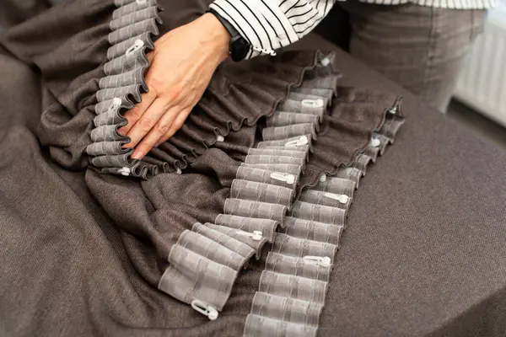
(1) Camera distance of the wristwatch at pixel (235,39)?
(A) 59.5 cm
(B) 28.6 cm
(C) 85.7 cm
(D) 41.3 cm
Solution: C
